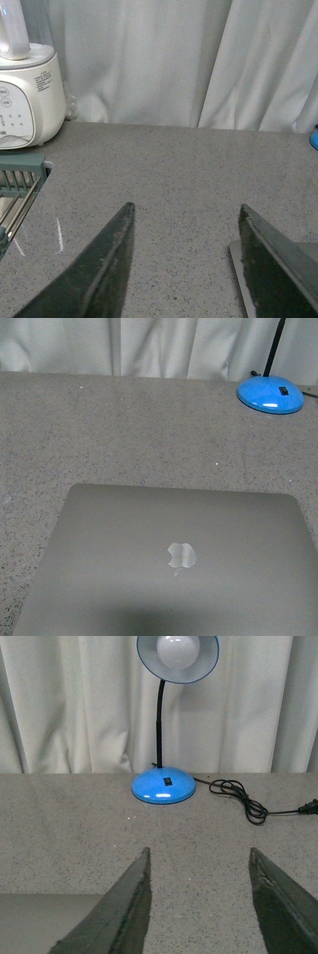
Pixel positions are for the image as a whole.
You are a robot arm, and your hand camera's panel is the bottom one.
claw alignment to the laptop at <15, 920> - 19.9 cm left and 22.9 cm down.
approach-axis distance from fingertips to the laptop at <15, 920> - 12.9 cm.
